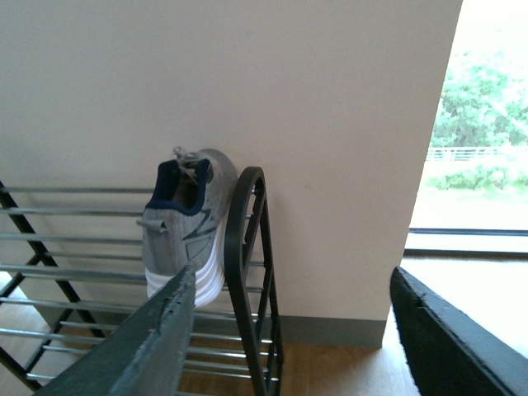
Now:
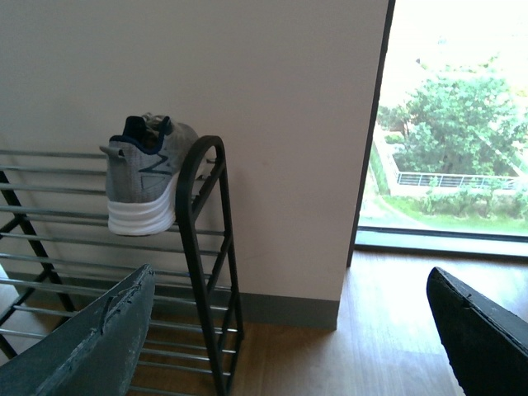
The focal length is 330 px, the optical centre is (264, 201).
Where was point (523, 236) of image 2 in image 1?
out of view
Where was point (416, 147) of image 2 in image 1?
hidden
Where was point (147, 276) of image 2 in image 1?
on the gripper
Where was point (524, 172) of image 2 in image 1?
out of view
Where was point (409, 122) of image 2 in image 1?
hidden
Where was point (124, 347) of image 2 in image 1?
on the gripper
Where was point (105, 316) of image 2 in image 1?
on the gripper
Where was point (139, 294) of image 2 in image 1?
on the gripper
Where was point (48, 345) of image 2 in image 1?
on the gripper
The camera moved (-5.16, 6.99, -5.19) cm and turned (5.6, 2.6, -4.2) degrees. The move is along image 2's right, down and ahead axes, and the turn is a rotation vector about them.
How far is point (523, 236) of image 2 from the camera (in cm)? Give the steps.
Match in image 1: out of view, so can't triangulate
Depth by eye ≈ 117.2 cm
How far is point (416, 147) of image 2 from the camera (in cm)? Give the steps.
Match in image 1: hidden, so can't triangulate
Depth by eye ≈ 102.1 cm
